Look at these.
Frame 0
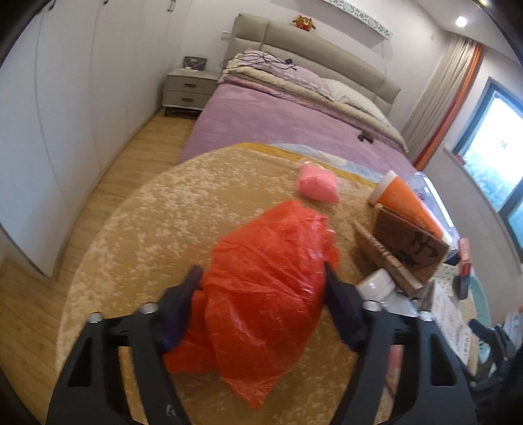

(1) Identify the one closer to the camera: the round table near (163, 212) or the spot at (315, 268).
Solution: spot at (315, 268)
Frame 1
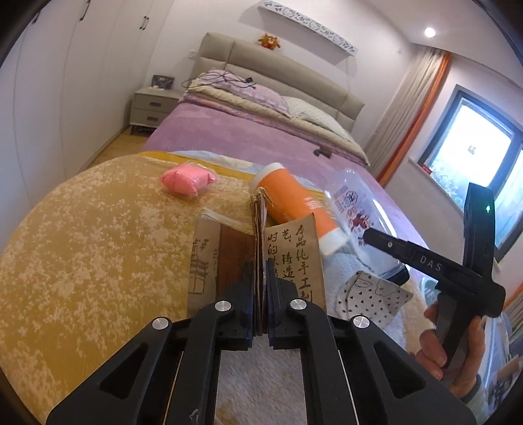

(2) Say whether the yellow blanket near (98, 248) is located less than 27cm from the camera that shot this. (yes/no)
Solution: Yes.
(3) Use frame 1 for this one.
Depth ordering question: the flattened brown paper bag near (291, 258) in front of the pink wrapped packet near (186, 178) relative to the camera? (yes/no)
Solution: Yes.
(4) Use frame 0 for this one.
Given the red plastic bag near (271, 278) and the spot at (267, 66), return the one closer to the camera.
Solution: red plastic bag near (271, 278)
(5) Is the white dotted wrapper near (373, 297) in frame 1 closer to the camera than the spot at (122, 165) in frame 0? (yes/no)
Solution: Yes.
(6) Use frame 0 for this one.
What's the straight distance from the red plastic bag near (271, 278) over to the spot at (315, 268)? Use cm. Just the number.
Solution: 2.6
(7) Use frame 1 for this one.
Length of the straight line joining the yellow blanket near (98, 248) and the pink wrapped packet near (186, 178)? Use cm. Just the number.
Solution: 11.0
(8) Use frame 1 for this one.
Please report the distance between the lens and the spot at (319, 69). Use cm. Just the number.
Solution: 174.6
